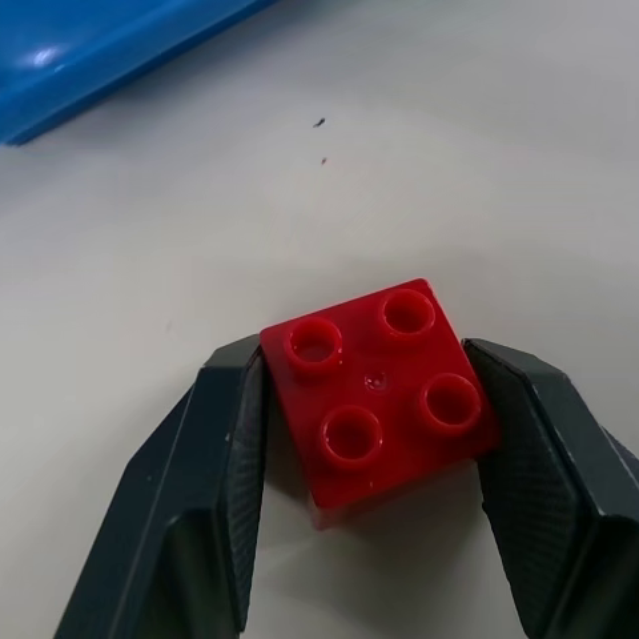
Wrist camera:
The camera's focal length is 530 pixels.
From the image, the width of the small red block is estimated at 33 mm.
